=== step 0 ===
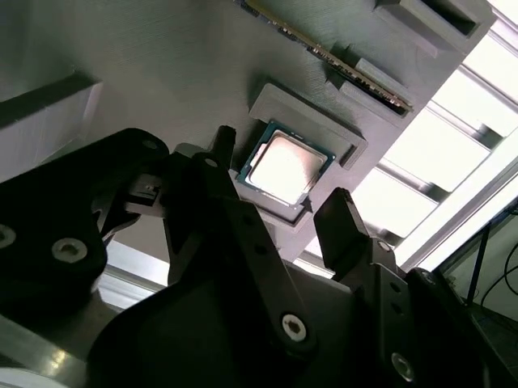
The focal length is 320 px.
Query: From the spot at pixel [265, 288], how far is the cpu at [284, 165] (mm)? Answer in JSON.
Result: {"estimate_mm": 96}
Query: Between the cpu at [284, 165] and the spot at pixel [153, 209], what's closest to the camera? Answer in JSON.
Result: {"estimate": "spot at pixel [153, 209]"}
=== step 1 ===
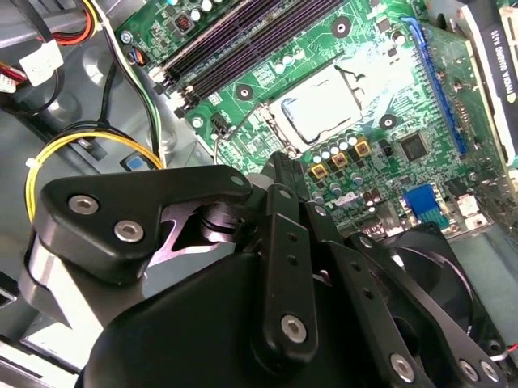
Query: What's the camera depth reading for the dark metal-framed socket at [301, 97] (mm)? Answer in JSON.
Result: {"estimate_mm": 222}
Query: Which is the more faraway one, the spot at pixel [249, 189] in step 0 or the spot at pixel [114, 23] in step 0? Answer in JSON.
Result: {"estimate": "spot at pixel [249, 189] in step 0"}
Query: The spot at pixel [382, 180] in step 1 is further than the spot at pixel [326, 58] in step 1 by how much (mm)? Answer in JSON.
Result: {"estimate_mm": 52}
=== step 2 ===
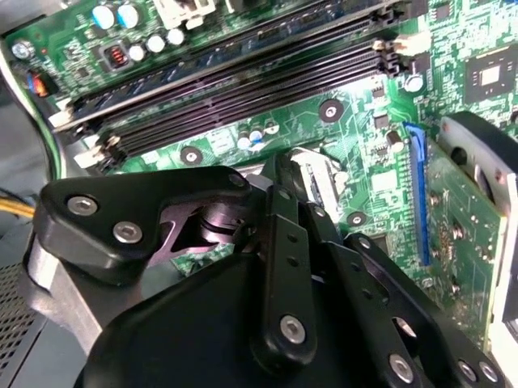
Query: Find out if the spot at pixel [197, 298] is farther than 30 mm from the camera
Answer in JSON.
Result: {"estimate": true}
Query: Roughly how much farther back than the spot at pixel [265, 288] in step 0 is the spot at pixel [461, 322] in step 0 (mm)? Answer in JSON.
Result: {"estimate_mm": 23}
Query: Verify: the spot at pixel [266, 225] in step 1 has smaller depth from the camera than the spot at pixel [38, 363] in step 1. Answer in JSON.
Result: {"estimate": true}
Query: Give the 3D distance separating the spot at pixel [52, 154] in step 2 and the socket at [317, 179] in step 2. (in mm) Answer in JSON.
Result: {"estimate_mm": 138}
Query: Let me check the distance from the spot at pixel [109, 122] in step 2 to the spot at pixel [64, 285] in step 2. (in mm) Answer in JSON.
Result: {"estimate_mm": 104}
